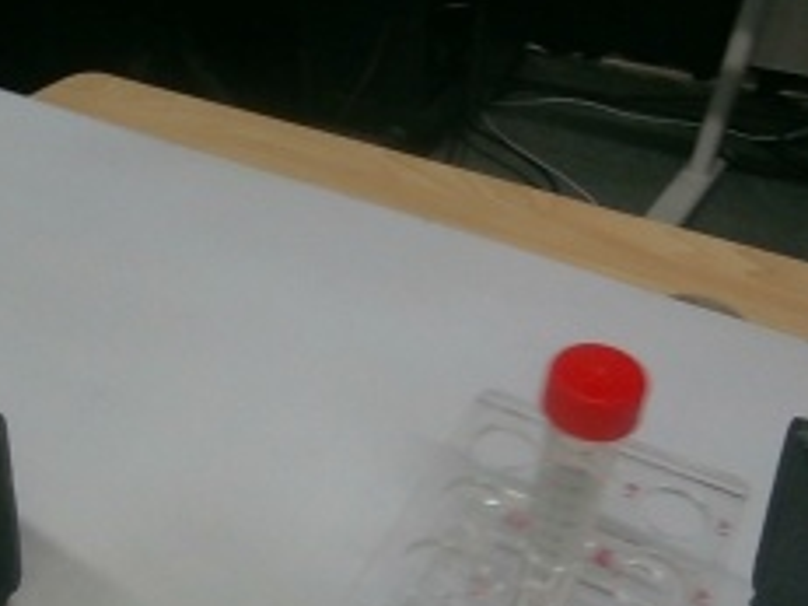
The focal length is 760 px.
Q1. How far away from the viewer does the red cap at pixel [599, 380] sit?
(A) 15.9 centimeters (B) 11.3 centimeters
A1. A

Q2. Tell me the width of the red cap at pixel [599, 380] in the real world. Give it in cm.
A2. 1.9 centimeters

